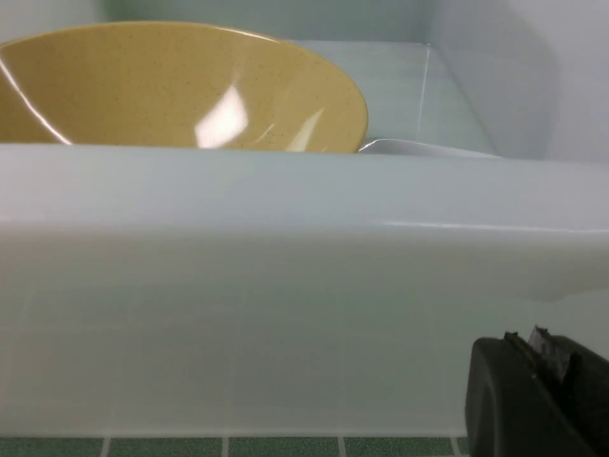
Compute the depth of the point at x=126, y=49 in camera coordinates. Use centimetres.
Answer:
Approx. 37.6 cm.
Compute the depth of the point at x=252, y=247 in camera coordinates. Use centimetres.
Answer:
Approx. 12.7 cm.
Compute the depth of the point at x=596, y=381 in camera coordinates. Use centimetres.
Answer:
Approx. 9.5 cm.
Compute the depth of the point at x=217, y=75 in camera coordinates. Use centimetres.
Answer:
Approx. 38.0 cm.
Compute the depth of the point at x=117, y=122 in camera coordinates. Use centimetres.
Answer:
Approx. 36.8 cm.
